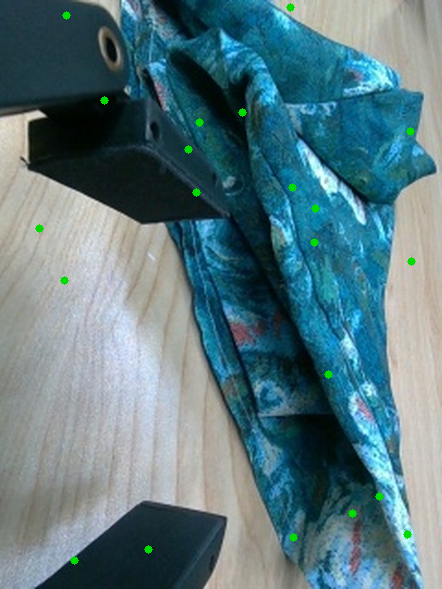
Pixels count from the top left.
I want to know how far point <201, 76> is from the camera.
Approximately 7.1 inches.
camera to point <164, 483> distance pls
Approximately 4.8 inches.
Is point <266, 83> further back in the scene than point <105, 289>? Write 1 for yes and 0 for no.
1
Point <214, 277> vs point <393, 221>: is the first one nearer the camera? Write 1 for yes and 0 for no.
1
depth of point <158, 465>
Approximately 4.8 inches.
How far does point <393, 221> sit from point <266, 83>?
Approximately 5.0 inches.
